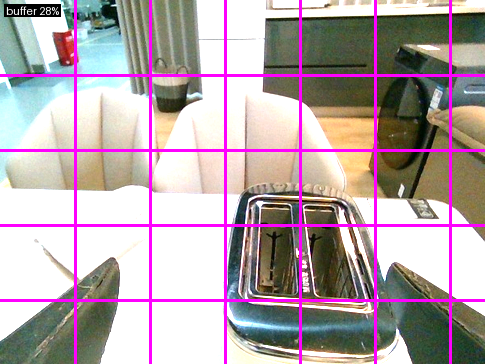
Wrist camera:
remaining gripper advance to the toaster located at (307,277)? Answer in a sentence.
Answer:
The axial distance from the jaws to the toaster located at (307,277) is 150 mm.
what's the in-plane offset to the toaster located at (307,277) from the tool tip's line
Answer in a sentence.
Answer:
To line the gripper up with the toaster located at (307,277), it should move 69 mm to the right and 146 mm down.
